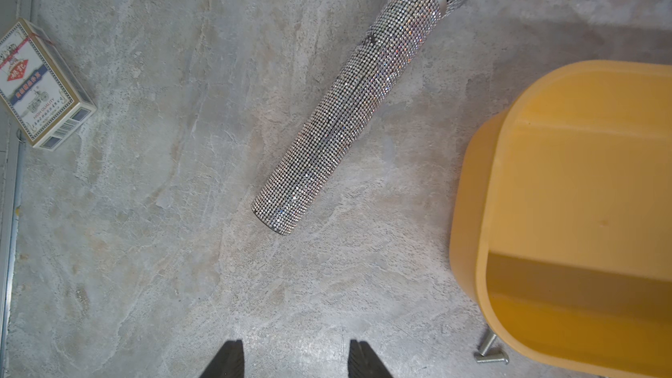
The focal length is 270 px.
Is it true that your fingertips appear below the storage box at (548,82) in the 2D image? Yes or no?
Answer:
Yes.
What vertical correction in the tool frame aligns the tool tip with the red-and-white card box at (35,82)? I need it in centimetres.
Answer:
Target offset 6.6 centimeters up.
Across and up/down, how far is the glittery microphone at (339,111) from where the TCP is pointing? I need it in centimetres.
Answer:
2.9 centimeters to the right and 5.2 centimeters up, then it's aligned.
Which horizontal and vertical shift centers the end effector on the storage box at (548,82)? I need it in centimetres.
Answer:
Go 13.9 centimeters to the right and 7.4 centimeters up.
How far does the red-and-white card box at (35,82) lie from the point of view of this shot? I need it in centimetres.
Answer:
23.0 centimeters, roughly.
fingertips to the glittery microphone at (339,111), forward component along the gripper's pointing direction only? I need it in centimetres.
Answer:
13.2 centimeters in the pointing direction.
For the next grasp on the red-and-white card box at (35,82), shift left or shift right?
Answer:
The red-and-white card box at (35,82)? left.
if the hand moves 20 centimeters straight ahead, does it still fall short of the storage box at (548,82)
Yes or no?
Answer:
No
